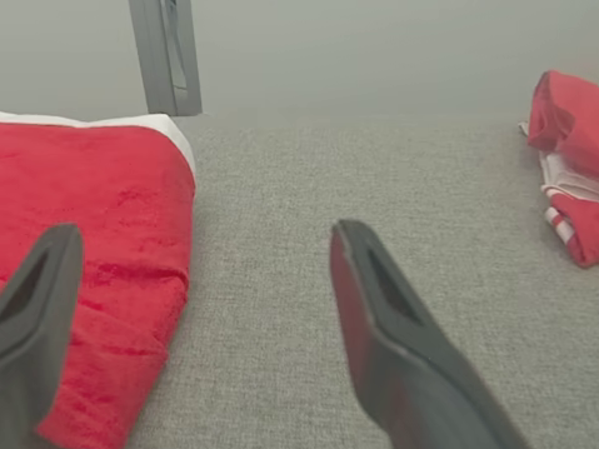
pixel column 263, row 136 z distance from camera: 430mm
pixel column 135, row 328 distance from lens: 225mm
3D dist pixel column 291, row 408 to pixel column 263, row 136: 241mm
pixel column 550, row 423 vs pixel column 168, row 24 nearer camera: pixel column 550, row 423
depth of pixel column 291, row 408: 226mm
